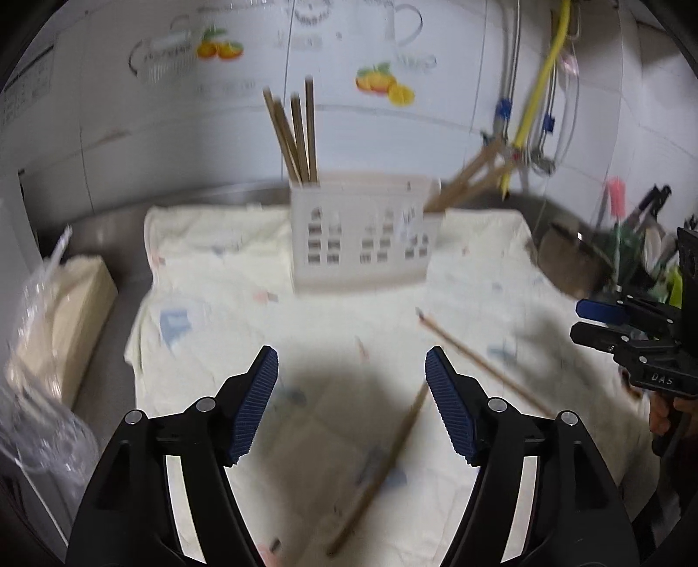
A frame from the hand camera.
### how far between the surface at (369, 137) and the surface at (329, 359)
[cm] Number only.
32.1

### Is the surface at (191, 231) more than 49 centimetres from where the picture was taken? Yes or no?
no

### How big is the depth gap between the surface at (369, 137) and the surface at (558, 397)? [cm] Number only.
14.3

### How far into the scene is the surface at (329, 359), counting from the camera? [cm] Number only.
26.4

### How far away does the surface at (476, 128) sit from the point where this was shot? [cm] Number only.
40.2

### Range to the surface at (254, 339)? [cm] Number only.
27.1

